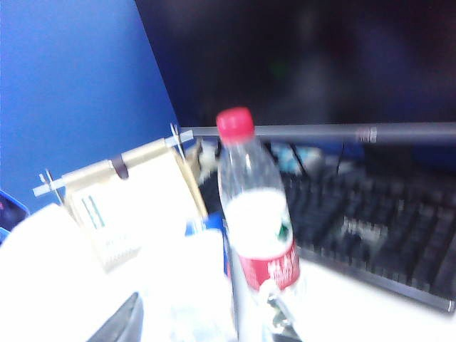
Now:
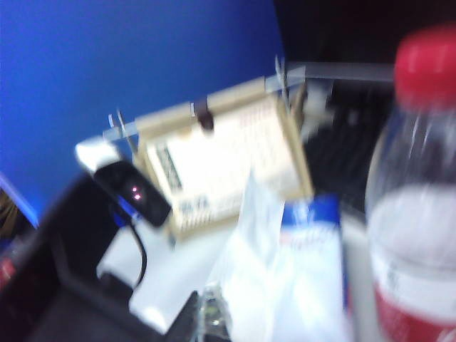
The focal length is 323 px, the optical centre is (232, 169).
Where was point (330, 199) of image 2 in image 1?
[216, 215]
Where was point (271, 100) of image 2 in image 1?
[171, 153]
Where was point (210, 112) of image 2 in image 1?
[125, 165]
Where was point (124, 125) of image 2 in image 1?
[53, 181]
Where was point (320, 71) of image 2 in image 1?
[202, 132]
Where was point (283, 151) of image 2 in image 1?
[183, 188]
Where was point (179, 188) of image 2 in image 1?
[103, 227]
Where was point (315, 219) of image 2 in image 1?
[206, 228]
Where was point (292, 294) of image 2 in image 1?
[193, 271]
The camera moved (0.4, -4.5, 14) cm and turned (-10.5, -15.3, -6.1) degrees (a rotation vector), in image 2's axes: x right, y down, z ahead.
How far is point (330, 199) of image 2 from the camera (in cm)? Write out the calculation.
Match in image 1: (216, 215)
Lens distortion: small
Corrected for the turn = (216, 215) rotated by (10.5, 15.3, 6.1) degrees = (302, 158)
Disparity in y = 158 - 199 = -41 px
Pixels from centre = 158 - 169 = -11 px
Depth = (focal length * move down - pixels from centre * move ahead) / disparity = (323 * (-4.5) - (-11) * 14) / (-41) = (-1453.5 - (-154)) / (-41) = -1299.5 / (-41) = 31.7 cm
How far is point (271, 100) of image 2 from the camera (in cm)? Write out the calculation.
Match in image 1: (171, 153)
Lens distortion: small
Corrected for the turn = (171, 153) rotated by (10.5, 15.3, 6.1) degrees = (263, 91)
Disparity in y = 91 - 100 = -9 px, too small to triangulate
Depth: about 37.6 cm
